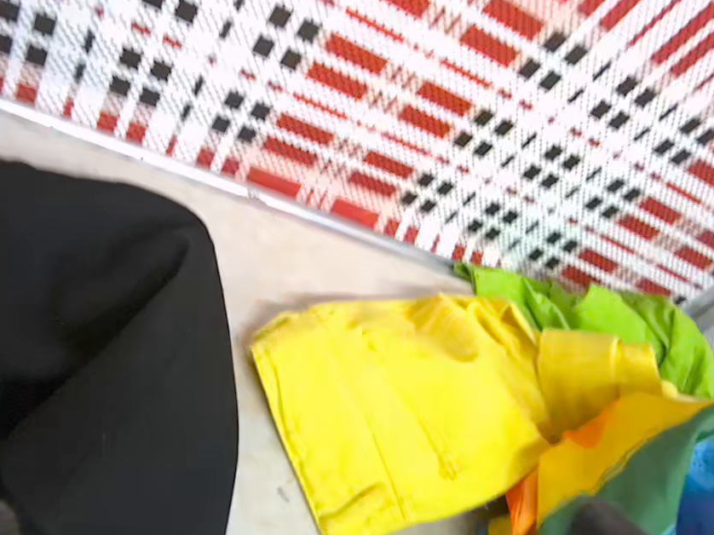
Is the plain yellow cloth near <425, 394> narrow enough for a parallel gripper with a 10 cm stroke?
no

in the photo, does the rainbow-patched cloth near <635, 451> have to go down or up to get to the lime green cloth near <635, 316>?
up

The plain yellow cloth near <425, 394> is where the rainbow-patched cloth near <635, 451> has to end up. Which way does it move, left or right?
left

Relative to the lime green cloth near <635, 316>, which way is the plain yellow cloth near <425, 394> in the photo: right or left?
left

Answer farther or closer: relative to the camera, which way must the lime green cloth near <635, 316> move to reach the rainbow-patched cloth near <635, 451>?
closer

